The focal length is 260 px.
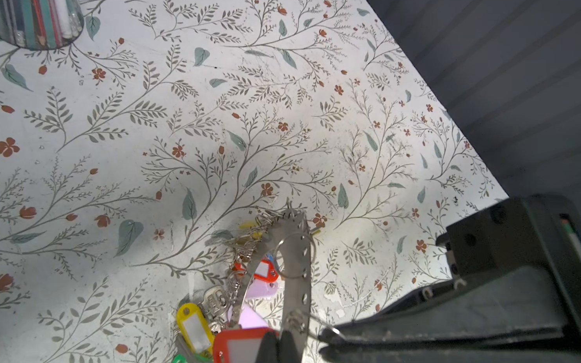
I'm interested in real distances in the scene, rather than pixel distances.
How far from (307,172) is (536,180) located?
46.2 cm

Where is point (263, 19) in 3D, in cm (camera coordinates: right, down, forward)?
(-4.2, -22.9, 41.2)

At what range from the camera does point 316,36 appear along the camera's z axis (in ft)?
1.473

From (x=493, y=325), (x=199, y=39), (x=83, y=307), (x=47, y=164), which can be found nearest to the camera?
(x=493, y=325)

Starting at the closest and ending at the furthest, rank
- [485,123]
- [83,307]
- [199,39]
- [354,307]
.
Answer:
1. [83,307]
2. [354,307]
3. [199,39]
4. [485,123]

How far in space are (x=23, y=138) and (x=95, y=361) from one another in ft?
0.641

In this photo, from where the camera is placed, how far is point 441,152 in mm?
475

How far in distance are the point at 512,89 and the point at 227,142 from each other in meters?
0.504

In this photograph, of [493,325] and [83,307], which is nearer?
[493,325]

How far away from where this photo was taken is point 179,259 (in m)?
0.246

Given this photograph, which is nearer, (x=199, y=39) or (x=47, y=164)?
(x=47, y=164)

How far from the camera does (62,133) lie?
0.243 metres

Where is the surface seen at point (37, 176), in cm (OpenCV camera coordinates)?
(-22.6, -0.4, 22.2)

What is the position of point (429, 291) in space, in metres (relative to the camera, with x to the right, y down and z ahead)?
(0.070, 0.052, 0.134)

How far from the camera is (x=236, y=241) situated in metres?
0.274

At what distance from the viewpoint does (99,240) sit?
22.4 centimetres

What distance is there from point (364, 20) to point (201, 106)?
0.379 m

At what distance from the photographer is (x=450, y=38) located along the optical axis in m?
0.527

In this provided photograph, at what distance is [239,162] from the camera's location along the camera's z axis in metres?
0.310

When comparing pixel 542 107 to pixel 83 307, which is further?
pixel 542 107

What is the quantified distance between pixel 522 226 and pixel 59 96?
36.5 cm

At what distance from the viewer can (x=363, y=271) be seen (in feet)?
1.070

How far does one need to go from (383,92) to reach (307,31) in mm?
158
